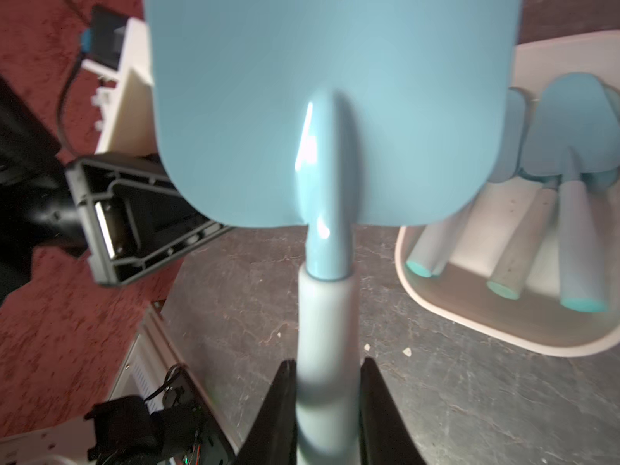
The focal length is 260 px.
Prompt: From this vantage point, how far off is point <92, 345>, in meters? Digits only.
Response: 0.615

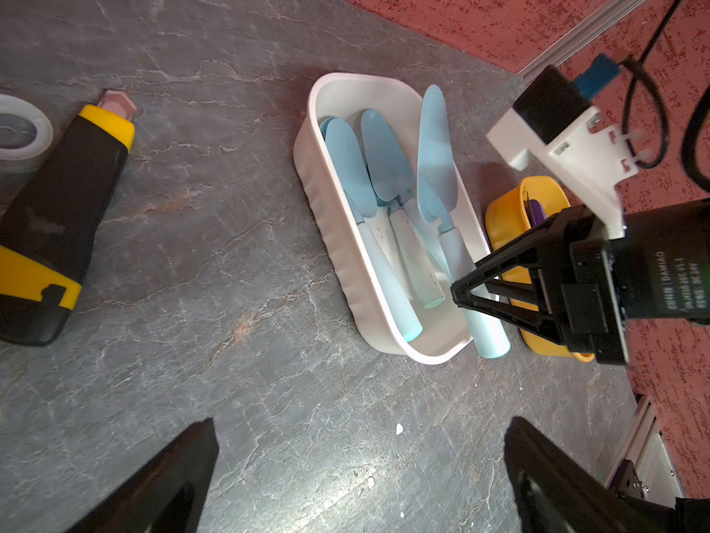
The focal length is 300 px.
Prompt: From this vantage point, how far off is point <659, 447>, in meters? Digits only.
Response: 0.613

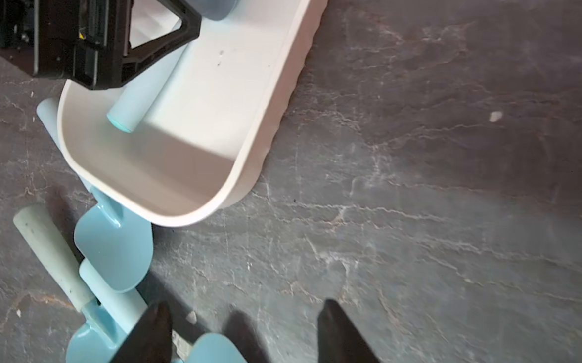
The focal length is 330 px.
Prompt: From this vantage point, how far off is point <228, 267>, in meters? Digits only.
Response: 0.254

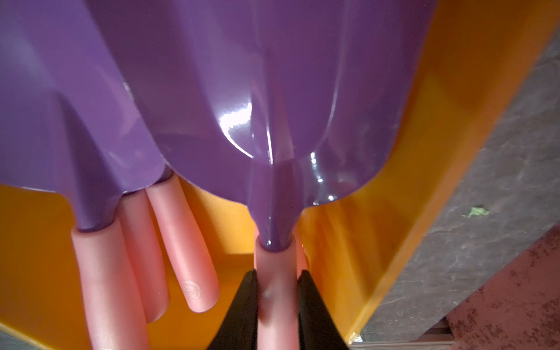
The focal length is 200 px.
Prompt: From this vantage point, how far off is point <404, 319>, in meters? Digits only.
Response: 0.275

